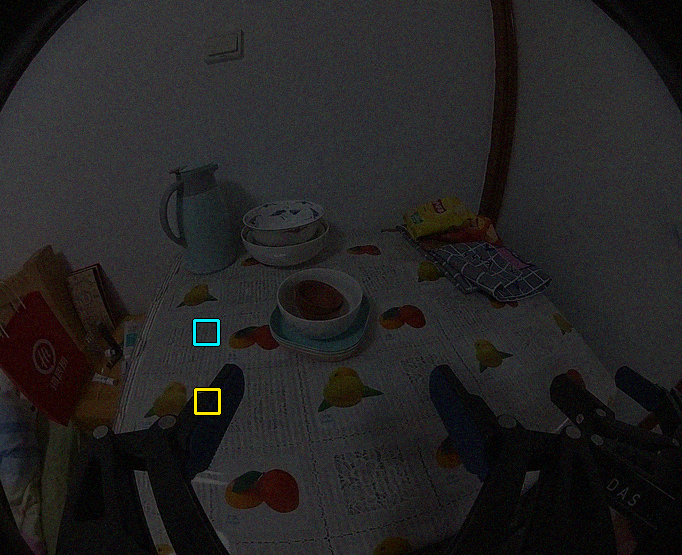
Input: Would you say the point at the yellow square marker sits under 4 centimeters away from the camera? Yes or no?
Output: no
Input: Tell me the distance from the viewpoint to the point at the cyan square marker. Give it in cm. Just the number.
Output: 39.8
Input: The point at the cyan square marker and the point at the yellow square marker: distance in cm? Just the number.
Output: 36.0
